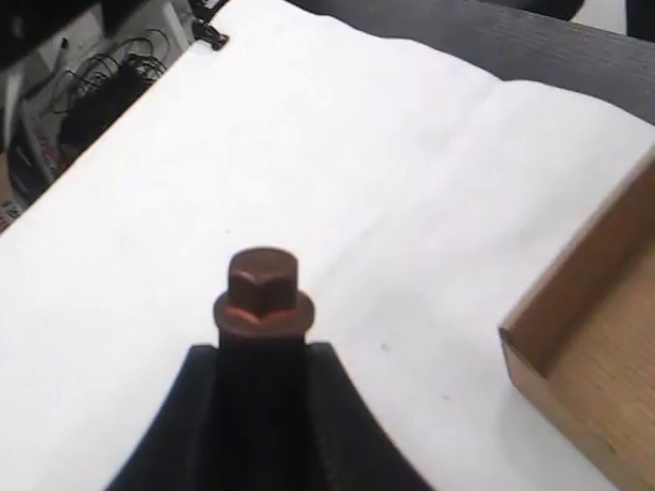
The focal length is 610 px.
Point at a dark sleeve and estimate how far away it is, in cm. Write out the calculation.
Position in the image: (261, 428)
Opposite edges: (216, 386), (306, 387)
Apparent size = sqrt((306 - 216)^2 + (387 - 386)^2) = 90 px
Real size: about 1.5 cm
Distance = focal length * real size / apparent size = 610 * 1.5 / 90 = 10.2 cm
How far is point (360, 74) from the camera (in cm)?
53.4
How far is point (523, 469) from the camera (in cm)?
27.7
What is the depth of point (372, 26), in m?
0.577
